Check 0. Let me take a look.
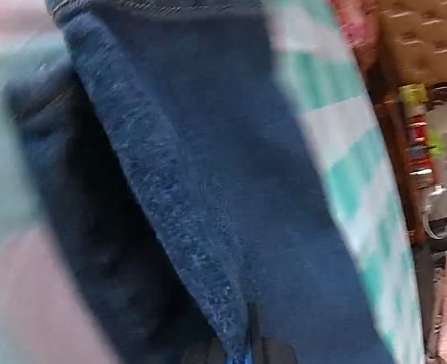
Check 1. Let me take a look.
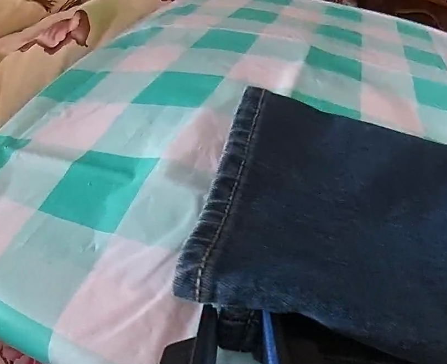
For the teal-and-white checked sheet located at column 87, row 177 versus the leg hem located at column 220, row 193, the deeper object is the teal-and-white checked sheet.
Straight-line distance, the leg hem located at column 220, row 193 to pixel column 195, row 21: 13 inches.
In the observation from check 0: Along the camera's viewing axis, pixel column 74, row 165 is 4 inches out.
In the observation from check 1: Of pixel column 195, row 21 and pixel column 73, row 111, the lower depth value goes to pixel column 73, row 111.
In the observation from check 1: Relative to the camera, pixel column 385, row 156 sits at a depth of 7 inches.
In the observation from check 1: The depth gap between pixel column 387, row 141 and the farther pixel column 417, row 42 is 8 inches.
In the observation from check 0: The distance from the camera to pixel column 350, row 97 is 18 inches.
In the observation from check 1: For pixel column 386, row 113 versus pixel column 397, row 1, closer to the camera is pixel column 386, row 113.
